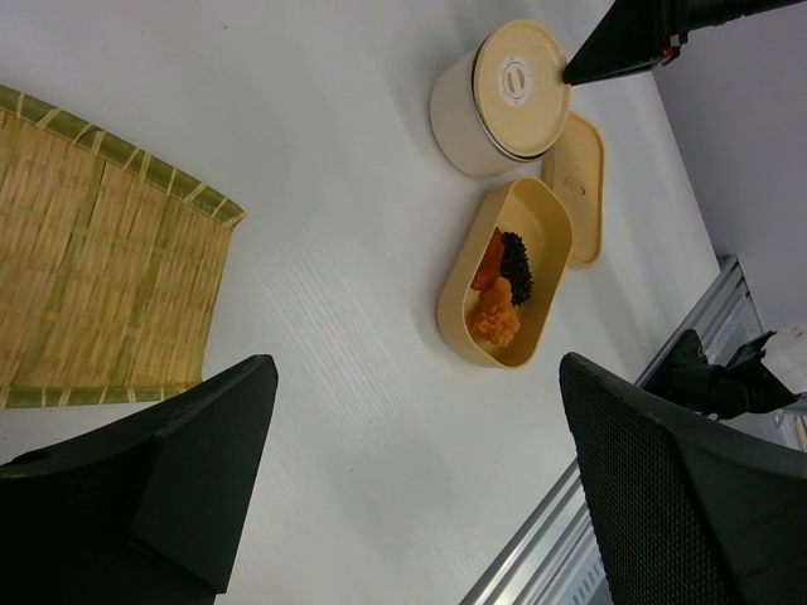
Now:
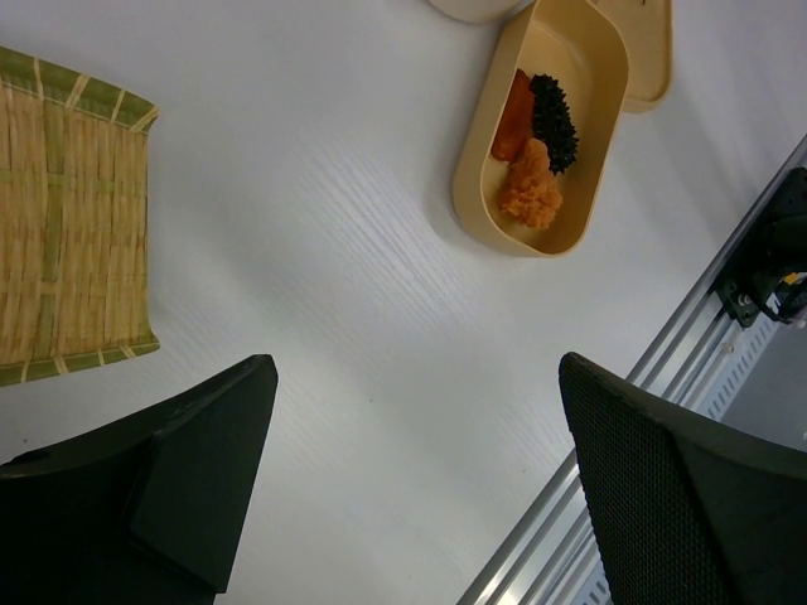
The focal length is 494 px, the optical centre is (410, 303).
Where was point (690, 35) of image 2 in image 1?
[614, 221]
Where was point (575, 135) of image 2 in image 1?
[531, 279]
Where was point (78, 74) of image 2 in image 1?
[200, 183]
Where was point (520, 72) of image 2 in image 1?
[497, 229]
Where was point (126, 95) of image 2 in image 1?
[227, 201]
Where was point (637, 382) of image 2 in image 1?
[564, 488]
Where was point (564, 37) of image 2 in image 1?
[528, 208]
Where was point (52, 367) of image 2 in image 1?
[124, 395]
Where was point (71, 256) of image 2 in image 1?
[155, 310]
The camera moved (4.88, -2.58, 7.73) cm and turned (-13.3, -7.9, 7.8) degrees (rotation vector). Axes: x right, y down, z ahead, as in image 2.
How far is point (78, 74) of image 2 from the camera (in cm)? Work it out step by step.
In image 1: (200, 183)
Lens distortion: small
Corrected for the turn = (200, 183) rotated by (13.3, 7.9, -7.8) degrees = (241, 89)
Shift in x = 241 - 78 = 163 px
Pixels from centre = 241 - 410 = -169 px
Depth = (focal length * move right - pixels from centre * move ahead) / shift = (494 * 4.88 - (-169) * 7.73) / 163 = (2410.72 - (-1306.37)) / 163 = 3717.09 / 163 = 22.8 cm
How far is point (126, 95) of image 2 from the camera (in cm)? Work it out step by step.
In image 1: (227, 201)
Lens distortion: small
Corrected for the turn = (227, 201) rotated by (13.3, 7.9, -7.8) degrees = (271, 104)
Shift in x = 271 - 126 = 145 px
Pixels from centre = 271 - 410 = -139 px
Depth = (focal length * move right - pixels from centre * move ahead) / shift = (494 * 4.88 - (-139) * 7.73) / 145 = (2410.72 - (-1074.47)) / 145 = 3485.19 / 145 = 24.0 cm
